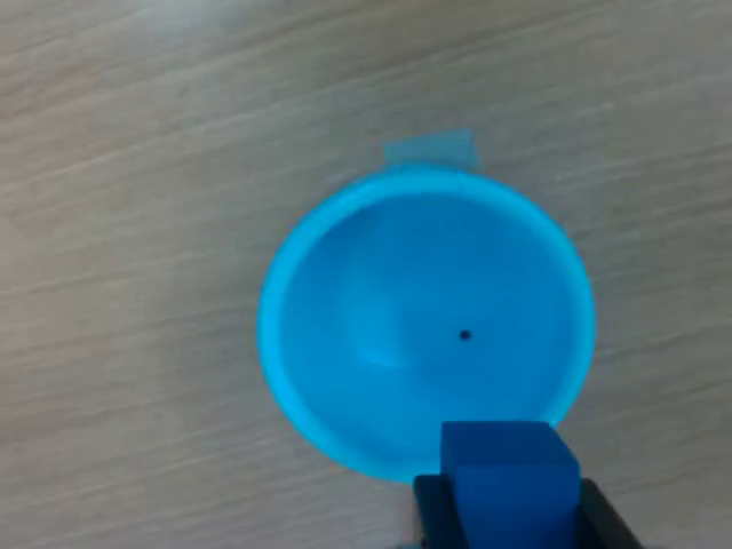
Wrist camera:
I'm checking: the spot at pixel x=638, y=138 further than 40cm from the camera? no
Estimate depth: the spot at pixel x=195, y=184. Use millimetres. It's roughly 269mm from the lens.
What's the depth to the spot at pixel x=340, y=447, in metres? Somewhere near 0.221m.
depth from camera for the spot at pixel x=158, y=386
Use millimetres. About 295mm.
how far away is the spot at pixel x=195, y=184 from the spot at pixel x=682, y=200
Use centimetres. Just about 18.5cm.
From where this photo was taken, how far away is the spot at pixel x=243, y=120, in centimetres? 26.1cm from the camera.
